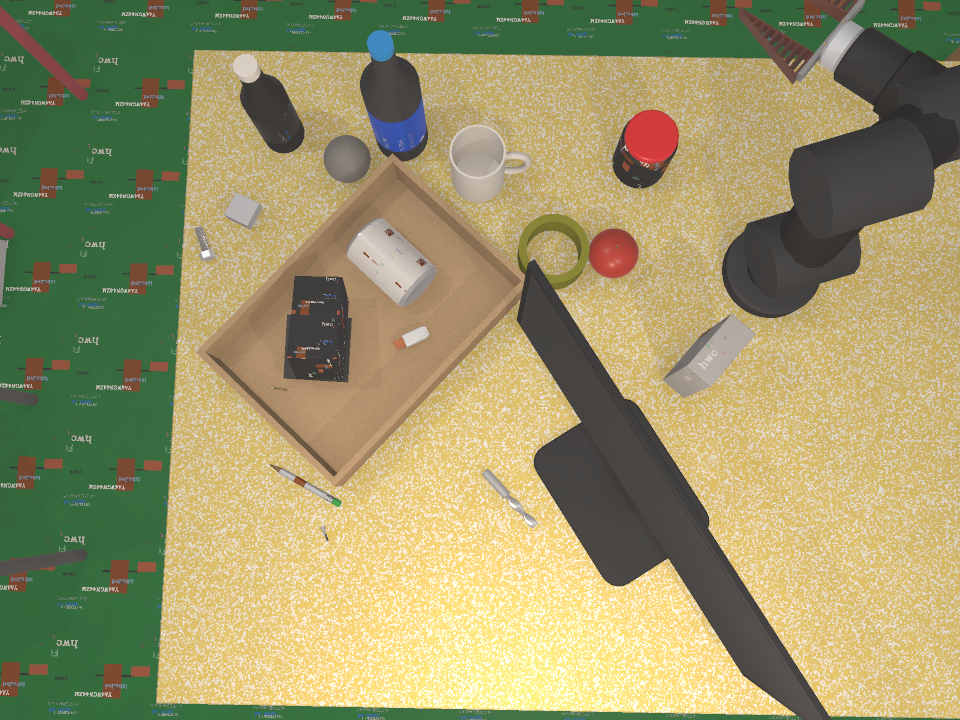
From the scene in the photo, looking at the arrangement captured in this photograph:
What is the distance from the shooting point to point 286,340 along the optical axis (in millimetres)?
1334

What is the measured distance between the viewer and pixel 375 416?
1349 mm

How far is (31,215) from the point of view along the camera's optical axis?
230.1 cm

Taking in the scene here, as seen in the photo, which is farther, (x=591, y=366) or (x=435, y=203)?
(x=435, y=203)

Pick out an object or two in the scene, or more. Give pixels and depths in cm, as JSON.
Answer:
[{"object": "pencil", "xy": [307, 486], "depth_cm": 133.1}, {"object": "ball", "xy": [347, 158], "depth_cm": 133.3}]

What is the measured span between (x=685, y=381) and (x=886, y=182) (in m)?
0.38

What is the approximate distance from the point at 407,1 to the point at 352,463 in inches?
58.97

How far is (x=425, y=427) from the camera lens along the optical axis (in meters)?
1.35

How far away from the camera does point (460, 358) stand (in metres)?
1.33

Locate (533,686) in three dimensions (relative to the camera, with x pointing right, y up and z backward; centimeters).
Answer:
(7.3, -44.3, -130.4)

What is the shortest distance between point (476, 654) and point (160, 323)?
1.31 m

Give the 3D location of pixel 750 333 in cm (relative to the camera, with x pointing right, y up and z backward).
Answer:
(33.7, 3.3, -119.6)

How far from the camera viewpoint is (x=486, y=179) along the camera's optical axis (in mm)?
1293

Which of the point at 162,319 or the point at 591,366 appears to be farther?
the point at 162,319

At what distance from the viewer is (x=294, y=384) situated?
1.36m

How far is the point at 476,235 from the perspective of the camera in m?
1.31

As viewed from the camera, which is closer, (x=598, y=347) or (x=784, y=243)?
(x=784, y=243)

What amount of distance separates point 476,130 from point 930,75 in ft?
1.84
